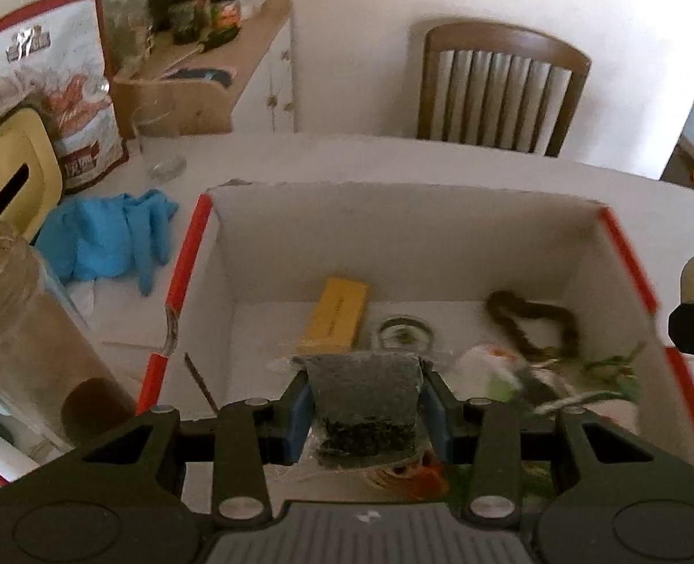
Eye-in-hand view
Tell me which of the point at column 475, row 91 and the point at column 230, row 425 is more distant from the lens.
the point at column 475, row 91

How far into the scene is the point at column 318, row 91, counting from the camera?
roughly 1.079 metres

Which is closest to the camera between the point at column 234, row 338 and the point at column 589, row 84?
the point at column 234, row 338

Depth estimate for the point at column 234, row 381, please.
roughly 0.286 metres

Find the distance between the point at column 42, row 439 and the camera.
roughly 0.241 metres

